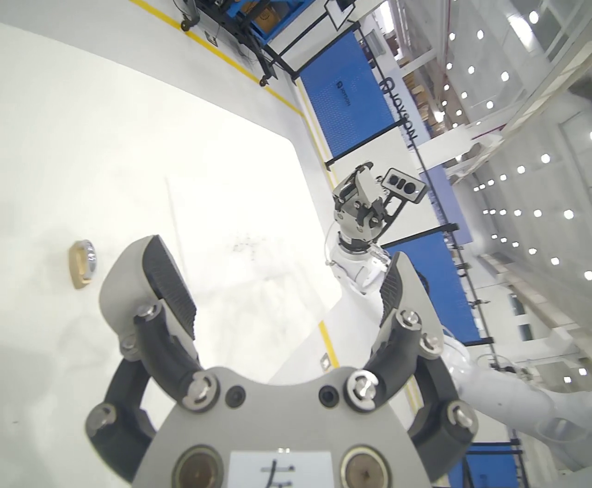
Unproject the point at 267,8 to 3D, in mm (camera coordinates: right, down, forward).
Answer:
(-230, -2682, 2331)

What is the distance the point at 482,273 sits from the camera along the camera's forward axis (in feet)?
15.603

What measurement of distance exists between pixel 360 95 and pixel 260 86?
1407 millimetres

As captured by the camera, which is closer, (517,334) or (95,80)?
(95,80)

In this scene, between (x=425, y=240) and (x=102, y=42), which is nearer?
(x=102, y=42)

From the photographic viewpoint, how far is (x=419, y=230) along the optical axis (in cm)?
285.9

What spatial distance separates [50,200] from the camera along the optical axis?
0.224 m

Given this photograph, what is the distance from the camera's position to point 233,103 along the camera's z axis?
1.862m

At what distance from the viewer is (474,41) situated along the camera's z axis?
387.5cm

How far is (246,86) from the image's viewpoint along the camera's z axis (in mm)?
2134

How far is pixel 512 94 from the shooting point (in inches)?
148.40

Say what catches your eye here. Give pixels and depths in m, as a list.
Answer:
- lock [82,264]: 0.211 m

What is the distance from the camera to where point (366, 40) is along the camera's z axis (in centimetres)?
270.9

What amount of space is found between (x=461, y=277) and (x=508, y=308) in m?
3.180

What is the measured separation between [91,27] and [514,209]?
289.08 inches

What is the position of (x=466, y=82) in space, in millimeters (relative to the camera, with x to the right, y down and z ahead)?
(4014, -3630, 4580)

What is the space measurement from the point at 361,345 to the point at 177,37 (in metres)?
3.303

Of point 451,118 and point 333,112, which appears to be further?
point 451,118
